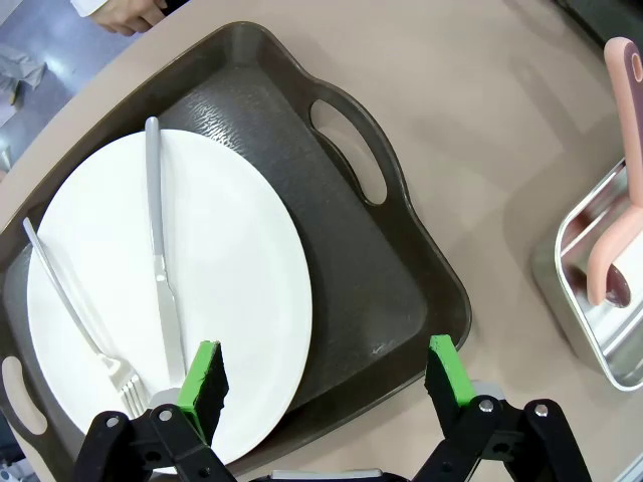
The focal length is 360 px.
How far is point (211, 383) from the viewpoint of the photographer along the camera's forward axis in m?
0.12

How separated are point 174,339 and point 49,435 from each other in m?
0.20

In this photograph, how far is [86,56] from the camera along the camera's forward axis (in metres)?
1.30

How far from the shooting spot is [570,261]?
0.22 meters

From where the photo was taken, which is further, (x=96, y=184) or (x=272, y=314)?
(x=96, y=184)

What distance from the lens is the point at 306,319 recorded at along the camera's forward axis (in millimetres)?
216

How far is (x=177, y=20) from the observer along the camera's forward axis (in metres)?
0.28

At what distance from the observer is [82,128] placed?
28.1 centimetres

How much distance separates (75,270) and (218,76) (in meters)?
0.19

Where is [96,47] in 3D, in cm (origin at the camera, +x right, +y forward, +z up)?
(-104.5, 129.6, 92.9)

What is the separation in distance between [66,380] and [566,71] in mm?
497

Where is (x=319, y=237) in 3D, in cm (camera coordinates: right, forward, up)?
(-0.1, 24.3, 0.6)

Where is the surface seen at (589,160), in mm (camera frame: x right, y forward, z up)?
(211, 227, 68)

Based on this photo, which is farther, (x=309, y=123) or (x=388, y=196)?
(x=309, y=123)

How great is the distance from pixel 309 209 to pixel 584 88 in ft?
0.84

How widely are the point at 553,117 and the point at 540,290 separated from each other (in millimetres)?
135

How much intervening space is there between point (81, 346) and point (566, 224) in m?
0.35

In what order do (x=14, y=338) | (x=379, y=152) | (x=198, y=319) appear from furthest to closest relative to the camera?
(x=14, y=338)
(x=198, y=319)
(x=379, y=152)

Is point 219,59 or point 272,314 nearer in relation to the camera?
point 272,314

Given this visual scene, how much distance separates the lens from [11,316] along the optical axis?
27.1 centimetres

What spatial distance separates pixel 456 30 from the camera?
0.25 metres

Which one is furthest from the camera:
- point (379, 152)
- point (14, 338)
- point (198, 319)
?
point (14, 338)

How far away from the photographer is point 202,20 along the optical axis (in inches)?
10.96
